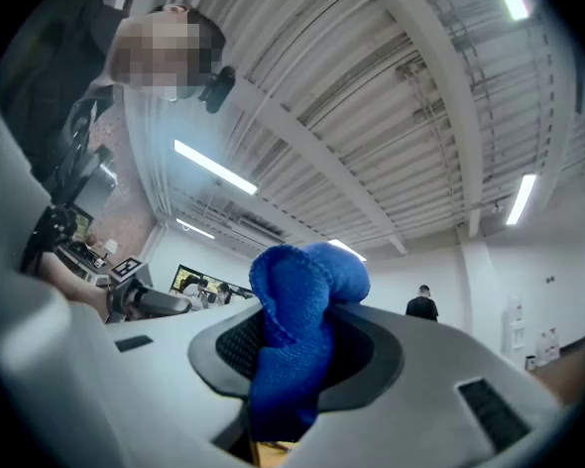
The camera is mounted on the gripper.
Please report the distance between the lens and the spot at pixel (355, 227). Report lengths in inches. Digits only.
127.1
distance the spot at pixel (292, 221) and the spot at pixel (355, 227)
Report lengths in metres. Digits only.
1.442
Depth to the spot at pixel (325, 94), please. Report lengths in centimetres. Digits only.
114.6
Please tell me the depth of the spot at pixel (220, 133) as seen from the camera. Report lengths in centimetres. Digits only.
179.3
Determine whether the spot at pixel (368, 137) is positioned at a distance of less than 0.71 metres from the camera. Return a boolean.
False
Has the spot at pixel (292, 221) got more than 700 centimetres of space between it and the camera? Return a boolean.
False
